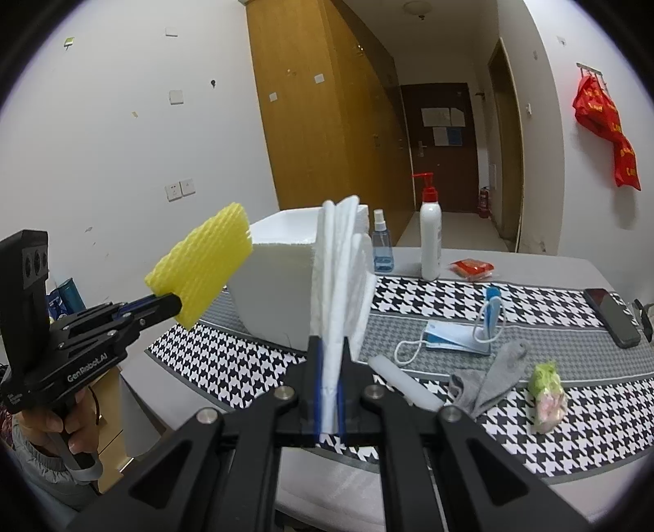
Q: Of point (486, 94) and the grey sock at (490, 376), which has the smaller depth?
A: the grey sock at (490, 376)
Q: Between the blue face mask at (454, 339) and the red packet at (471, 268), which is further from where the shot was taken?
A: the red packet
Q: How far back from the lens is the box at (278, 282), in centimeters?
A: 30 cm
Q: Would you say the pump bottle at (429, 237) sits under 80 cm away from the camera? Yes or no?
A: yes
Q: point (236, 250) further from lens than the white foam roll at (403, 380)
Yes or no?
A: no
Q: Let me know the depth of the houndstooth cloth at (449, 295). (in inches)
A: 16 in
